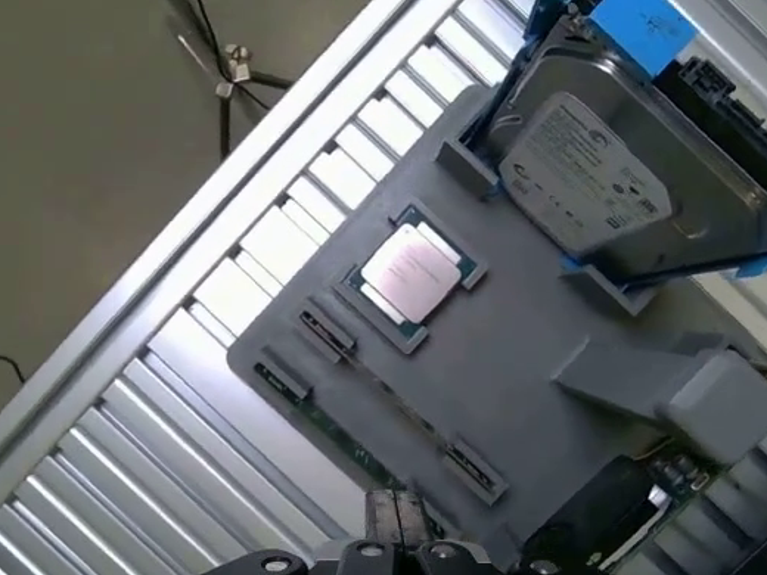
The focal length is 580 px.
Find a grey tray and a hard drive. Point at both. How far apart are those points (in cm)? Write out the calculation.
Grey tray: pixel (542, 325), depth ≈ 31.9 cm
Hard drive: pixel (601, 155), depth ≈ 20.9 cm
Offset in the image plane ≈ 6.0 cm
Depth offset = 31.9 - 20.9 = 11.0 cm
Straight-line distance = √(offset in the image plane² + depth offset²) = √(6.0² + 11.0²) = 12.5 cm
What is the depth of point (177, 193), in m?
1.12
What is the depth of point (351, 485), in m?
0.33
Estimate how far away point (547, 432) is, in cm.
32.2
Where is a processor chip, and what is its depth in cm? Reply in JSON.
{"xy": [409, 273], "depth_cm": 30.7}
